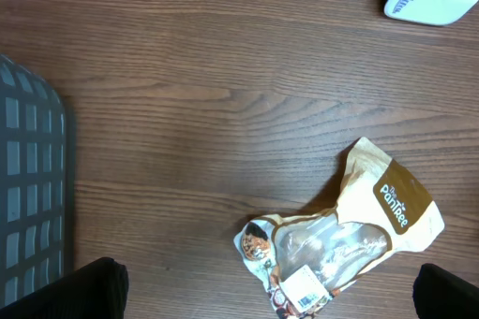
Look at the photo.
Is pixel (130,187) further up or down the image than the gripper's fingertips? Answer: Up.
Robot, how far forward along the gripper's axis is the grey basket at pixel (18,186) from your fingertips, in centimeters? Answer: Approximately 13.5 cm.
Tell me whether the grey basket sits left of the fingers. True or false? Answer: True.
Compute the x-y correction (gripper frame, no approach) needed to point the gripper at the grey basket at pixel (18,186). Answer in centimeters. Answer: Left: 19.6 cm, down: 4.4 cm.
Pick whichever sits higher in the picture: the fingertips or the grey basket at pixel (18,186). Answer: The grey basket at pixel (18,186).
